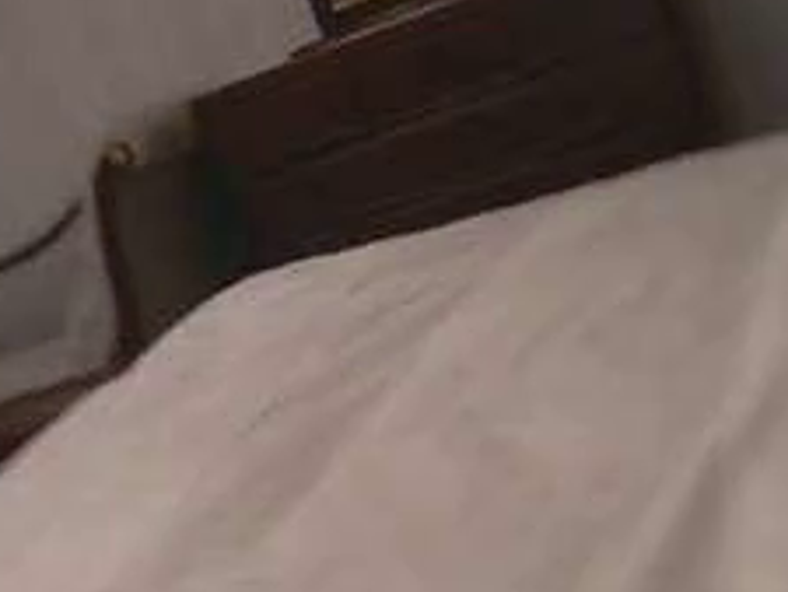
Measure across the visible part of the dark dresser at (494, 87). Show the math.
Real size: about 111.4 cm
Edges: (215, 171), (681, 31)
Size in pixels = sqrt((681 - 215)^2 + (171 - 31)^2) = 487 px
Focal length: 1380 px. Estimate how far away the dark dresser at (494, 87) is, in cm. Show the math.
Depth = focal length * real size / size in pixels = 1380 * 111.4 / 487 = 315.7 cm
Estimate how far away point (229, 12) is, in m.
3.589
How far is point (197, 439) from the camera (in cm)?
103.8
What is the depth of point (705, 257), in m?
1.044
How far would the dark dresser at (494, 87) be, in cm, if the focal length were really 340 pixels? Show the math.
Depth = focal length * real size / size in pixels = 340 * 111.4 / 487 = 77.8 cm
